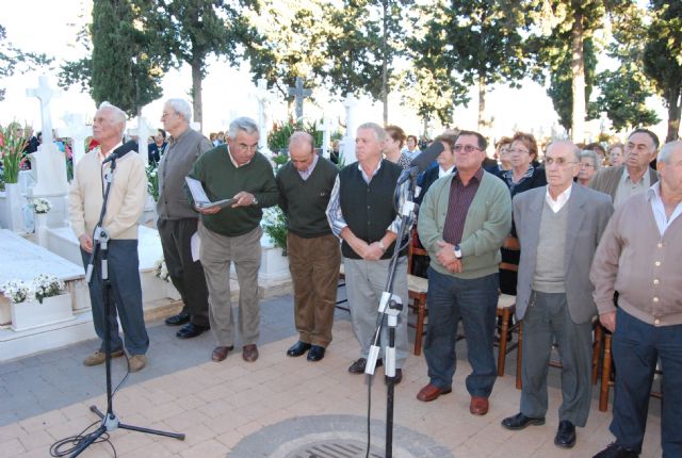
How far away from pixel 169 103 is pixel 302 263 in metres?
1.72

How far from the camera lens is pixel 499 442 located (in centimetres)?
318

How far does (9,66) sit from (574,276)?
3014 cm

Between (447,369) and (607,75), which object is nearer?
(447,369)

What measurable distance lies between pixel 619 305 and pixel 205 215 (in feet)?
9.62

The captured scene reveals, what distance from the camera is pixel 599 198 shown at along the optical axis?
307cm

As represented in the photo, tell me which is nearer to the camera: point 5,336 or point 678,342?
point 678,342

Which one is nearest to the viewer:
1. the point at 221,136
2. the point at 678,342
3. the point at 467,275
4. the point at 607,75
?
the point at 678,342

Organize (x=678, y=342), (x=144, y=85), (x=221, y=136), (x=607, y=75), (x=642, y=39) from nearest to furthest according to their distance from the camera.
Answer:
(x=678, y=342) → (x=221, y=136) → (x=642, y=39) → (x=144, y=85) → (x=607, y=75)

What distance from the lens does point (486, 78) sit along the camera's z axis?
23.7 meters

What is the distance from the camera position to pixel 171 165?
15.2 ft

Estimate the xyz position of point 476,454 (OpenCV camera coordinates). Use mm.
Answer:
(770, 1277, 3053)

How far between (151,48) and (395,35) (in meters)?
13.6

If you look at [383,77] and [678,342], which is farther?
[383,77]

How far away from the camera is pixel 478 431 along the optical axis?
3307 mm

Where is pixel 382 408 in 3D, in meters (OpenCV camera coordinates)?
(0.27, 1.19, 3.58)

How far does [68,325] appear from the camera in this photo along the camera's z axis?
455cm

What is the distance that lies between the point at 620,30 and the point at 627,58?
16.7 meters

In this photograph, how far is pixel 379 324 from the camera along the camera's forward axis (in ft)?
7.69

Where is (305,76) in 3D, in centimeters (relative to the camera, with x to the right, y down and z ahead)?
(-207, -885, 3117)

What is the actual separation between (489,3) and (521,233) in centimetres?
1937

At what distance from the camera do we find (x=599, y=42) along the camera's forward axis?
747 inches

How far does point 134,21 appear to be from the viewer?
25.3 metres
